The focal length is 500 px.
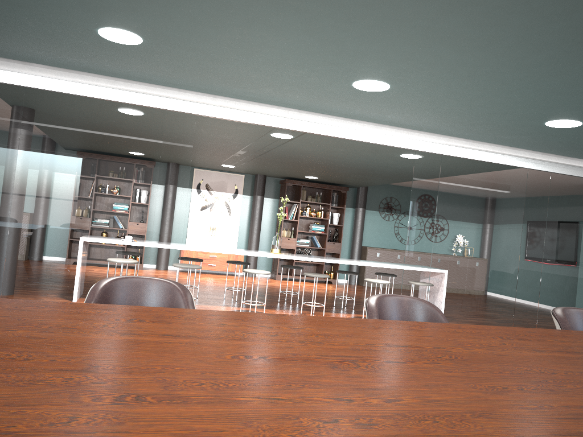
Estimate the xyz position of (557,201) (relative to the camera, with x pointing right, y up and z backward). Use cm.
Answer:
(271, 18, -514)

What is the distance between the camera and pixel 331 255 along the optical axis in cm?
1062

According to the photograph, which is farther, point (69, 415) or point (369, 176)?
point (369, 176)

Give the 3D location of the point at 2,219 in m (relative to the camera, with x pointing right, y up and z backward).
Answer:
(-2.14, -0.01, -3.73)

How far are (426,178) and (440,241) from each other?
0.61m

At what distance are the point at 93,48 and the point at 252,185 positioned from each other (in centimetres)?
704

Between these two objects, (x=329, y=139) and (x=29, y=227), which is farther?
(x=329, y=139)

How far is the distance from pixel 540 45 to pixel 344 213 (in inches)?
309

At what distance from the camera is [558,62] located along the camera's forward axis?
2.61 metres

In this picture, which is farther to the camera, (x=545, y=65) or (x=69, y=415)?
(x=545, y=65)

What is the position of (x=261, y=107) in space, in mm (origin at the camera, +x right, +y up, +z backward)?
(-247, 921, -4178)

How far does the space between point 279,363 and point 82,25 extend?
7.93 ft

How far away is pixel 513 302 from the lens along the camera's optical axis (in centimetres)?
500

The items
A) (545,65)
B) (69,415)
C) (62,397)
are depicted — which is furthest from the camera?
(545,65)

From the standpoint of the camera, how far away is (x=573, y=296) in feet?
17.1

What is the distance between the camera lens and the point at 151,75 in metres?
3.68

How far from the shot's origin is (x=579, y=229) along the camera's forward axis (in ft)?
17.1

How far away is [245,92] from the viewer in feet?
12.7

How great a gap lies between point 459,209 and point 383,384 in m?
3.97

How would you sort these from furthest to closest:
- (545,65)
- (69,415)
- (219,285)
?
(219,285) > (545,65) > (69,415)

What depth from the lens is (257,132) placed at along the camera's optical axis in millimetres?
5474

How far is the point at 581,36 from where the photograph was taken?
2271mm

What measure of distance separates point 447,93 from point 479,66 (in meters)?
0.56
